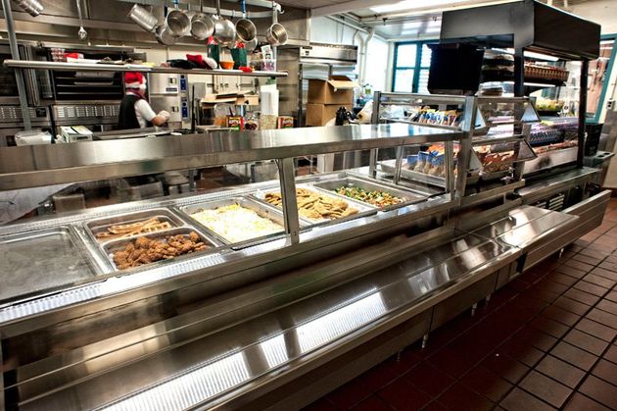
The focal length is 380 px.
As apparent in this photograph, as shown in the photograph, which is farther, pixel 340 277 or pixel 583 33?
pixel 583 33

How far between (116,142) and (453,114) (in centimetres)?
212

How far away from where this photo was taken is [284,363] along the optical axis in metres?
1.41

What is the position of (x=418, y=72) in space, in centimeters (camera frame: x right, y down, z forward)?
(293, -354, 1016)

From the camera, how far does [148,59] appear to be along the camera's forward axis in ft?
17.8

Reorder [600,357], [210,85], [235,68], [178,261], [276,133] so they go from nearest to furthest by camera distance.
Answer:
[178,261] < [276,133] < [600,357] < [235,68] < [210,85]

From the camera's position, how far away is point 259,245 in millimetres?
1681

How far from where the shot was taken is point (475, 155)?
242cm

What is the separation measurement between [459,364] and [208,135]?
1.93 meters

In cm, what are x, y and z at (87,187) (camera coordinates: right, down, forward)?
(-114, -9, 198)

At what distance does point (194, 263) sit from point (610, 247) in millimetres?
4468

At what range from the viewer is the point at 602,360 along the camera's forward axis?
237 cm

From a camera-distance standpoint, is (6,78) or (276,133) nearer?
(276,133)

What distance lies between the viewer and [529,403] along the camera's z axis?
6.57ft

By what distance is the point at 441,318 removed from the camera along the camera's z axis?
2295 mm

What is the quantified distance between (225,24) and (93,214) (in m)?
1.75

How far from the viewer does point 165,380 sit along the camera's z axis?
130cm

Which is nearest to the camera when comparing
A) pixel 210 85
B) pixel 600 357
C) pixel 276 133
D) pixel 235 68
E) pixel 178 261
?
pixel 178 261

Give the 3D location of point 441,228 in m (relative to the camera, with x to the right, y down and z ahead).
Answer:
(0.86, 0.15, 2.47)

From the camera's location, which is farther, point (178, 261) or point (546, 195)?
point (546, 195)

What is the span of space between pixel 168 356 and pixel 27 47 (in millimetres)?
3836

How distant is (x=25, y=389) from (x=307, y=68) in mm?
5683

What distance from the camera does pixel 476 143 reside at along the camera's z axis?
247cm
